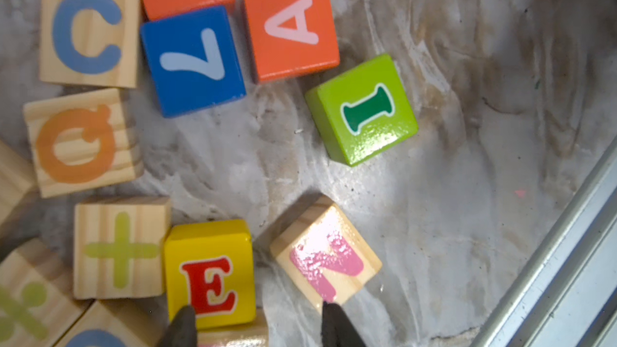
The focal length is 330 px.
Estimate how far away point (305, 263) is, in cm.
11.9
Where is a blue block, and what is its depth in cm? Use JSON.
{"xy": [189, 45], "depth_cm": 11.0}
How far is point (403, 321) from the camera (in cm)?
14.0
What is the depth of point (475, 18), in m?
0.138
